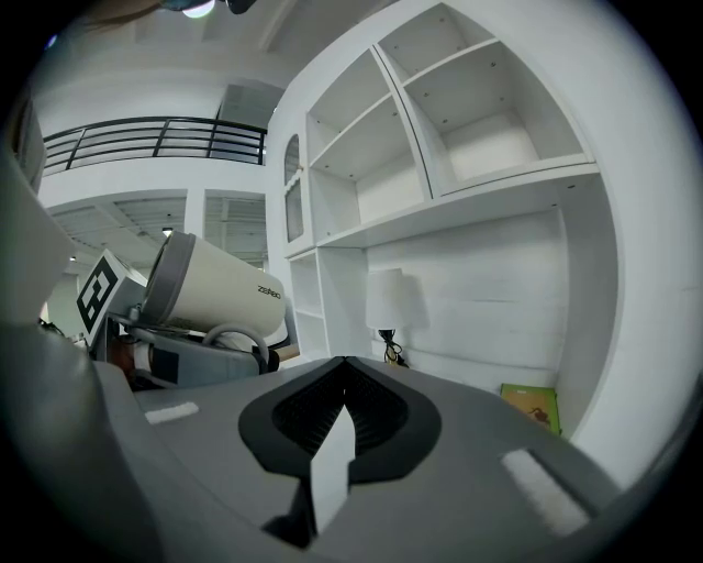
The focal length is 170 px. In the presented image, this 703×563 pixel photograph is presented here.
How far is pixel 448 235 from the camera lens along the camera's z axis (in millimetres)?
471

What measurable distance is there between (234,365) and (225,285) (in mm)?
59

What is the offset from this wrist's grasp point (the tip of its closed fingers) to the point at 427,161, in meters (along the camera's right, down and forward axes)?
(0.153, -0.275, 0.154)

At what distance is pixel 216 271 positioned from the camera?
0.347 feet

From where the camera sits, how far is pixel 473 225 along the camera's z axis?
1.343 ft

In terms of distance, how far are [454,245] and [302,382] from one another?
54.1cm

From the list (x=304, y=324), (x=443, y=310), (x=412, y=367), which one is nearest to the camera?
(x=443, y=310)

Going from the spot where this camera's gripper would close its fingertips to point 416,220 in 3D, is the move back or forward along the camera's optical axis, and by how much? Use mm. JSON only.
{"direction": "forward", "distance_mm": 251}

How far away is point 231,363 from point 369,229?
38.2 centimetres

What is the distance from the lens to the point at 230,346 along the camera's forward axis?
0.349 feet

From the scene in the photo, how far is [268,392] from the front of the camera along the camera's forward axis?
6.4 cm

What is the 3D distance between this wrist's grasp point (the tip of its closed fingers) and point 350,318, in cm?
55.8

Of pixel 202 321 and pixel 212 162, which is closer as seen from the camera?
pixel 202 321

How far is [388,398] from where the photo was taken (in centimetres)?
6.8

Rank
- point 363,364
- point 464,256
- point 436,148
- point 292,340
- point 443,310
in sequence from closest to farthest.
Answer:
point 363,364, point 436,148, point 464,256, point 443,310, point 292,340

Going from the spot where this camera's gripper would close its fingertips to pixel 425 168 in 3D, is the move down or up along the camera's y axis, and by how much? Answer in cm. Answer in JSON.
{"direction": "up", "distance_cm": 26.0}

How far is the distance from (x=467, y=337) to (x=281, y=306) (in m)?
0.546

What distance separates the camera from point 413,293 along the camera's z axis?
22.97 inches

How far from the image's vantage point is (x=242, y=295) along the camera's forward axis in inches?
4.80

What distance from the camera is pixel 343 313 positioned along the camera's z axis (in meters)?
0.630

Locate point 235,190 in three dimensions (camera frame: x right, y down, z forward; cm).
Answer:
(-146.9, -112.3, 174.1)

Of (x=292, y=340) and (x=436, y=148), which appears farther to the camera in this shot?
(x=292, y=340)

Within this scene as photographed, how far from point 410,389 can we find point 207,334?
0.453 feet

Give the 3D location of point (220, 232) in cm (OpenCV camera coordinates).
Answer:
(-257.8, -91.1, 275.0)

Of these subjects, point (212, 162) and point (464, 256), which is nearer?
point (464, 256)

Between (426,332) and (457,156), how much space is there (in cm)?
59.3

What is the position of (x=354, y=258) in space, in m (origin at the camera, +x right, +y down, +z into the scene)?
(0.015, -0.081, 0.681)
